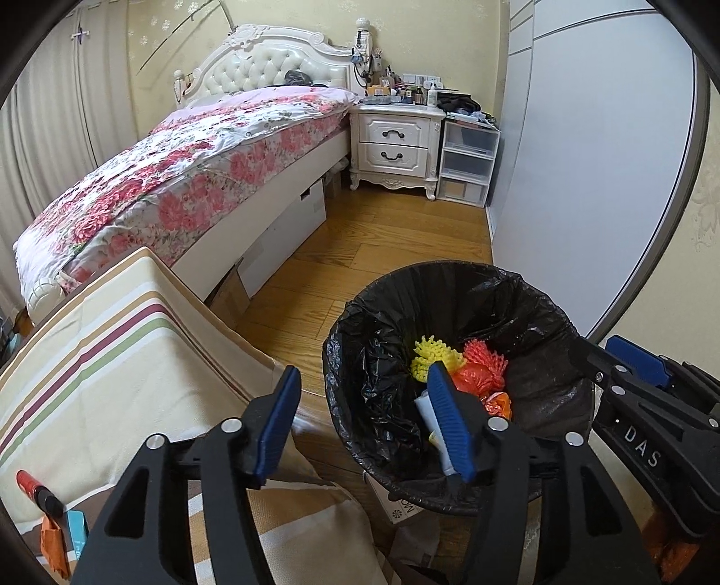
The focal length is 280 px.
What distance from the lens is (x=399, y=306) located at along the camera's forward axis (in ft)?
0.977

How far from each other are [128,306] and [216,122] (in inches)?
50.07

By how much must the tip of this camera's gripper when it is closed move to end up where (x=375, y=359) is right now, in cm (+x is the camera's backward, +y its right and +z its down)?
(-13.0, 1.2, 2.0)

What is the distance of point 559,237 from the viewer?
520 mm

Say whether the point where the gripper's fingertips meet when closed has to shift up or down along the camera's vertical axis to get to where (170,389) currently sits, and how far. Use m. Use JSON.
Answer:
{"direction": "down", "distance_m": 0.019}

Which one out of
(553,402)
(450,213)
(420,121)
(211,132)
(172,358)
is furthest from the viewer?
(450,213)

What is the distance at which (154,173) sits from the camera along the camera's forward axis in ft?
1.570

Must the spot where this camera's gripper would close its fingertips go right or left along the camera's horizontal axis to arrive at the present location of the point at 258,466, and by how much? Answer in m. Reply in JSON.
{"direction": "left", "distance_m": 0.029}

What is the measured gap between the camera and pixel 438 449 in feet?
0.805

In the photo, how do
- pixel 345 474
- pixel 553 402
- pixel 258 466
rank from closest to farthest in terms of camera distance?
pixel 258 466 → pixel 553 402 → pixel 345 474

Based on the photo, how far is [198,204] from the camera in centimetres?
60.3

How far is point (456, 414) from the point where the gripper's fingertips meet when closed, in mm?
57

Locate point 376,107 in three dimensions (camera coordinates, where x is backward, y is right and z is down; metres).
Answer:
(-1.269, 0.070, -1.093)

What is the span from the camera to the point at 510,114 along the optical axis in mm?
1026

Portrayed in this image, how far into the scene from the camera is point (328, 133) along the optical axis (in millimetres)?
1179

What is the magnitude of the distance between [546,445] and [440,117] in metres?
1.594

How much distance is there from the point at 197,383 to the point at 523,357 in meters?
0.356

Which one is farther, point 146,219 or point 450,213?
point 450,213

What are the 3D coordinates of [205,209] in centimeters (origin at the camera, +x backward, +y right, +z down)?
(-63.4, -43.2, -25.2)

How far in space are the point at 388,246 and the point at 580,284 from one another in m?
0.941

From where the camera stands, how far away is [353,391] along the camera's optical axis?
9.03 inches

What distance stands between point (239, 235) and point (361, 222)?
73.7cm

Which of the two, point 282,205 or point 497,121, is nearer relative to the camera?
point 282,205

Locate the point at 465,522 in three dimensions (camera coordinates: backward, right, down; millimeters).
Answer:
(-508, 263, 570)

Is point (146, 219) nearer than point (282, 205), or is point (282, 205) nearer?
point (146, 219)

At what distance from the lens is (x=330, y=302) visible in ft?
3.413

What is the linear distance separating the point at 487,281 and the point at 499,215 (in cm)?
112.4
